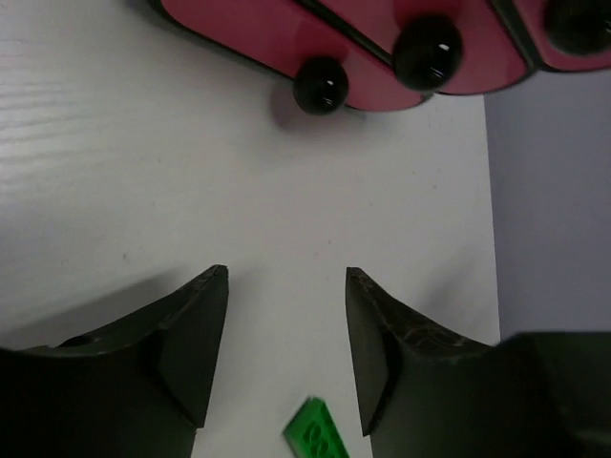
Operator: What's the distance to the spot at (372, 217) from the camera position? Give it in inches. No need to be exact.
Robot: ~12 inches
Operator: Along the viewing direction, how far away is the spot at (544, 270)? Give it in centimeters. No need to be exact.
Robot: ~59 centimeters
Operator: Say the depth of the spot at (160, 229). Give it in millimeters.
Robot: ~173 millimeters
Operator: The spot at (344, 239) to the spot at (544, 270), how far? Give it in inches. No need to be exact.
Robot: ~19 inches
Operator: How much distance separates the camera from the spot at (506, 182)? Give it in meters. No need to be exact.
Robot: ~0.58 meters
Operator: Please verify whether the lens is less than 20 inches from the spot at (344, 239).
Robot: yes
